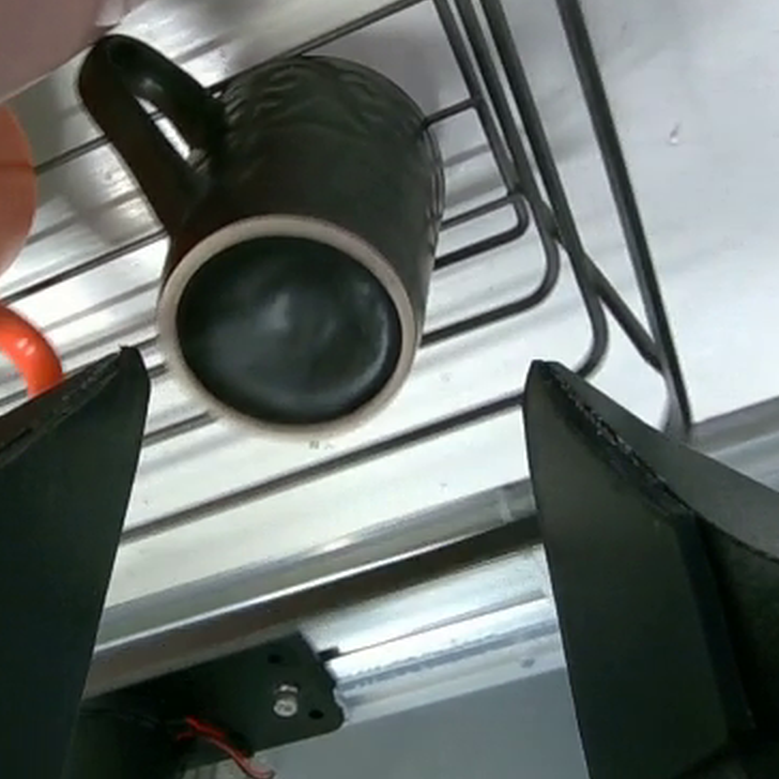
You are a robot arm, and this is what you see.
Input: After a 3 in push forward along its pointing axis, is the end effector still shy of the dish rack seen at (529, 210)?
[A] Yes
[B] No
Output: A
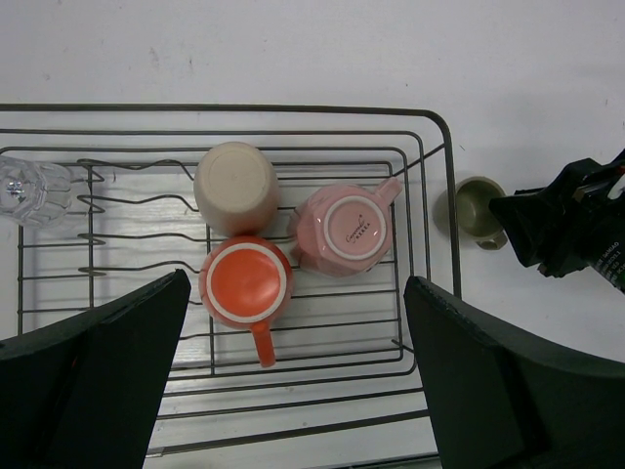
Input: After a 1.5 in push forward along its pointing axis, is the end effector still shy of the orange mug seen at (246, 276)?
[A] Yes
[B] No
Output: A
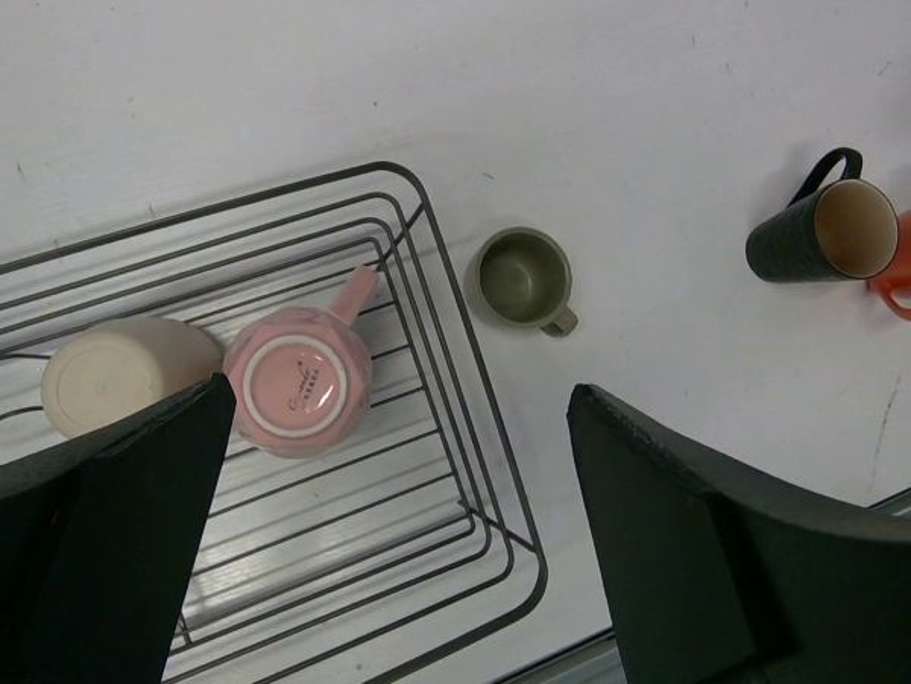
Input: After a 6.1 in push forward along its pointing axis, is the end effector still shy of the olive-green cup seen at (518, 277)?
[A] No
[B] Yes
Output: B
